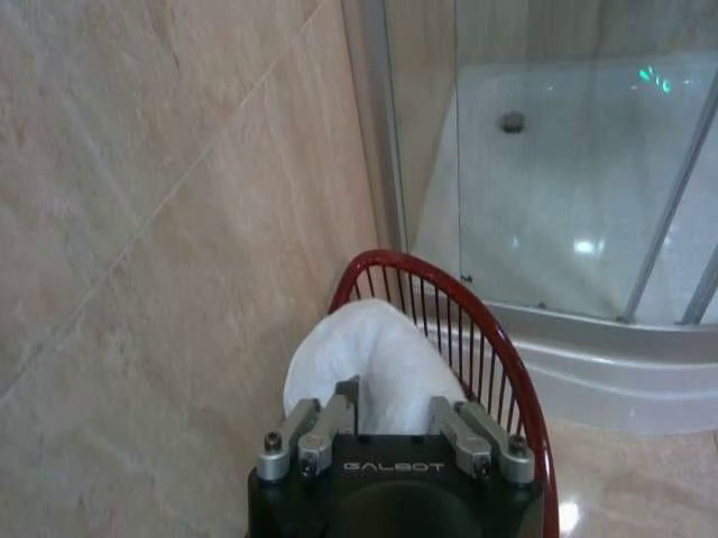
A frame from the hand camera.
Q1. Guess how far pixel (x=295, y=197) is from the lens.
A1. Somewhere near 38.2 cm.

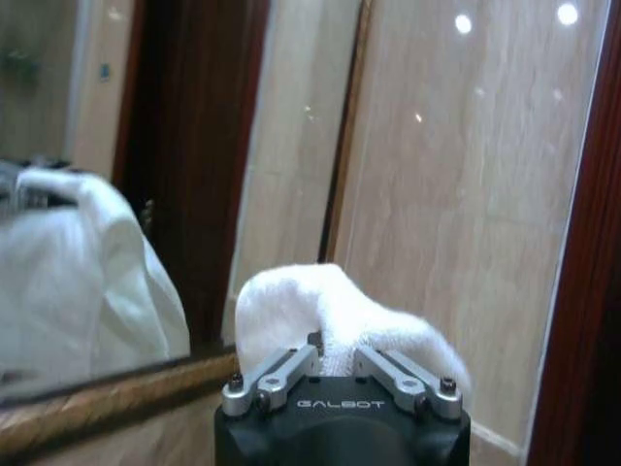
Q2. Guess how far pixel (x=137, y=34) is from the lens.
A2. Somewhere near 55.3 cm.

